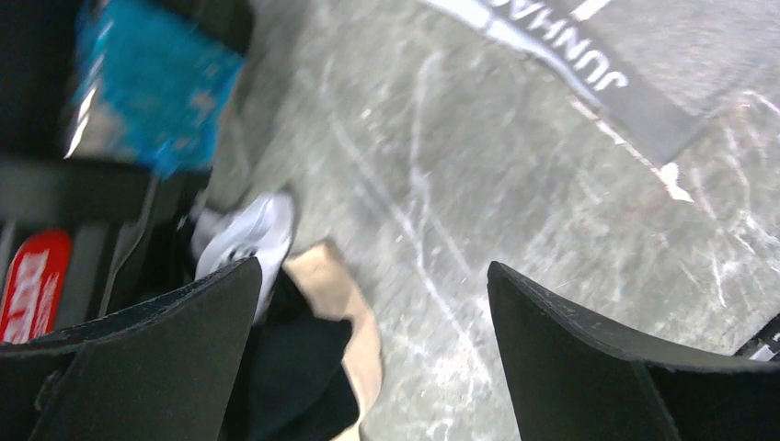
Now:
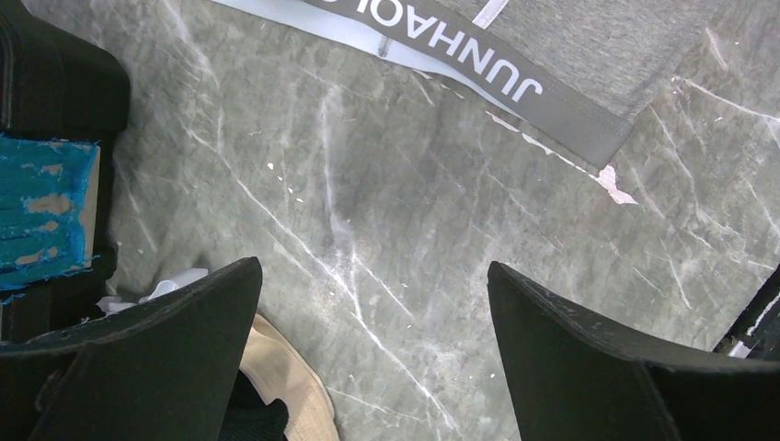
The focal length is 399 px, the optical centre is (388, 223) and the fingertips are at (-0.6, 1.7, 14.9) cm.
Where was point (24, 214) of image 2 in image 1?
[186, 105]
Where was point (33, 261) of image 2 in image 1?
[183, 146]
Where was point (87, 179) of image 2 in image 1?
[231, 84]
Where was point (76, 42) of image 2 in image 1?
out of view
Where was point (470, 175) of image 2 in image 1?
[544, 151]
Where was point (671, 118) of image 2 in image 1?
[738, 129]
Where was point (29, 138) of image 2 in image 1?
[209, 35]
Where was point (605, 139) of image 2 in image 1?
[674, 137]
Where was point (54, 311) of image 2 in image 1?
[177, 204]
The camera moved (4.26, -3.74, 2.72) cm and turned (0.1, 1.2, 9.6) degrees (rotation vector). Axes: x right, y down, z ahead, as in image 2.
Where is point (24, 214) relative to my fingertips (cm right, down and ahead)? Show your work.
Same point in image 1: (186, 105)
Lens distortion: small
Corrected for the turn = (186, 105) rotated by (-0.1, -1.2, -9.6) degrees = (158, 141)
Parallax in x = 158 - 24 = 134 px
Pixels from centre = 158 - 388 = -230 px
Depth = (focal length * move right - pixels from centre * move ahead) / parallax = (399 * 4.26 - (-230) * 2.72) / 134 = (1699.74 - (-625.6)) / 134 = 2325.34 / 134 = 17.4 cm
Right of the camera ≈ -16.2 cm
Down from the camera ≈ -0.4 cm
Offset = (right, down, depth) - fingertips = (-16.2, -0.4, 17.4) - (-0.6, 1.7, 14.9) = (-15.6, -2.1, 2.5) cm
Would closing now pinch that exact spot? no
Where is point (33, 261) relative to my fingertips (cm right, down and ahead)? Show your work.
Same point in image 1: (183, 146)
Lens distortion: small
Corrected for the turn = (183, 146) rotated by (-0.1, -1.2, -9.6) degrees = (162, 182)
Parallax in x = 162 - 33 = 129 px
Pixels from centre = 162 - 388 = -226 px
Depth = (focal length * move right - pixels from centre * move ahead) / parallax = (399 * 4.26 - (-226) * 2.72) / 129 = (1699.74 - (-614.72)) / 129 = 2314.46 / 129 = 17.9 cm
Right of the camera ≈ -16.2 cm
Down from the camera ≈ 1.8 cm
Offset = (right, down, depth) - fingertips = (-16.2, 1.8, 17.9) - (-0.6, 1.7, 14.9) = (-15.6, 0.1, 3.0) cm
Would closing now pinch that exact spot? no
